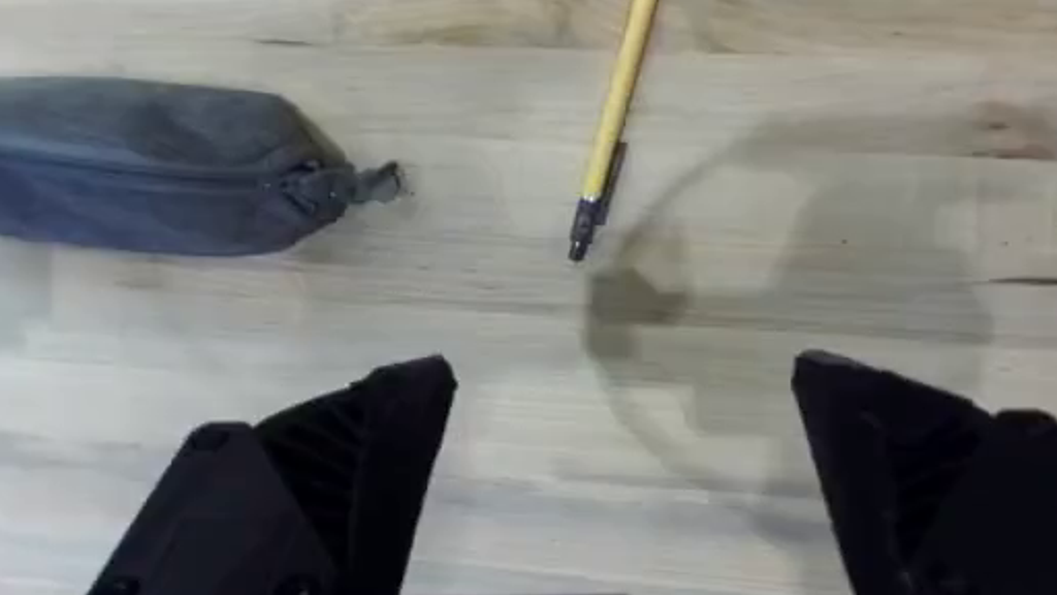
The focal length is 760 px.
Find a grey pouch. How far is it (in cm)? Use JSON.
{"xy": [98, 164], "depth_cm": 33.3}
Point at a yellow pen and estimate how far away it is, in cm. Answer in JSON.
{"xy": [605, 147], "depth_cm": 37.5}
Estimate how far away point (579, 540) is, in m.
0.415
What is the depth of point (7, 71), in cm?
41.4
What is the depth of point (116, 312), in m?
0.427
